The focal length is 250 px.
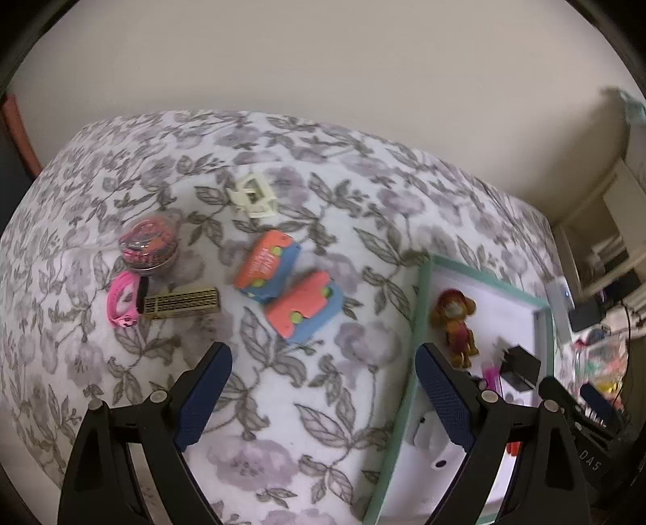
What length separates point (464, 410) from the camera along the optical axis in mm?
64

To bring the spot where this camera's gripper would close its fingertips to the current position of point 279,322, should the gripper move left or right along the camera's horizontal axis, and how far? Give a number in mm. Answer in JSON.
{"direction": "left", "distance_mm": 36}

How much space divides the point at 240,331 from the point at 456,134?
1.515 ft

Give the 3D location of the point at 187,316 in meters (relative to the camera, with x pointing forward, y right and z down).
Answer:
(0.213, -0.130, 0.038)

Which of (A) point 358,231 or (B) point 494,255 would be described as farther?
(B) point 494,255

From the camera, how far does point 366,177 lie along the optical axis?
32.2 centimetres

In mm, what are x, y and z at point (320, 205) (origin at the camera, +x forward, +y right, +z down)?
(289, -2, -86)

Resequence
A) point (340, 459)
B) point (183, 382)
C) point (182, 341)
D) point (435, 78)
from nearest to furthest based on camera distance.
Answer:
point (183, 382) < point (340, 459) < point (182, 341) < point (435, 78)

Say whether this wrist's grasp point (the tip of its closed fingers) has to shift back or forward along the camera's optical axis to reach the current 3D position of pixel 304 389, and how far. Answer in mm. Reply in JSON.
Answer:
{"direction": "forward", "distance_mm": 71}

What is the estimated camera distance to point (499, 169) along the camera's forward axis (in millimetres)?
373

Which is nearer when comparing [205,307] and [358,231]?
[205,307]

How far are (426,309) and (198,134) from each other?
0.427 metres

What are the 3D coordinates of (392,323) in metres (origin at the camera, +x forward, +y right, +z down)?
(0.239, 0.071, 0.046)

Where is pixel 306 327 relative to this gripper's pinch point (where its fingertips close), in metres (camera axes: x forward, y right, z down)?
(0.079, -0.013, 0.008)

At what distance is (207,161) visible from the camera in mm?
305

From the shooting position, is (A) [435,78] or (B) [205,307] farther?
(A) [435,78]

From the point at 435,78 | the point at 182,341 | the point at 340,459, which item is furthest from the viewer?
the point at 435,78

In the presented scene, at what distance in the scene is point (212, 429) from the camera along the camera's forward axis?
17.3 cm

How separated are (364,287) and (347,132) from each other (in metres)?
0.285

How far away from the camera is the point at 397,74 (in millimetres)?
287

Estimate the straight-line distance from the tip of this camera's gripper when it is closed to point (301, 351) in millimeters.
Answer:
93

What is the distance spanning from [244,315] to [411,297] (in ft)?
0.563

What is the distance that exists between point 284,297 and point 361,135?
317mm

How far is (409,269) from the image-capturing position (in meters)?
0.269

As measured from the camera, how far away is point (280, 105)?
1.224 ft

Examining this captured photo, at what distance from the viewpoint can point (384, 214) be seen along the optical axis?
0.298 metres

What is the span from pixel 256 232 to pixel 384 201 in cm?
16.7
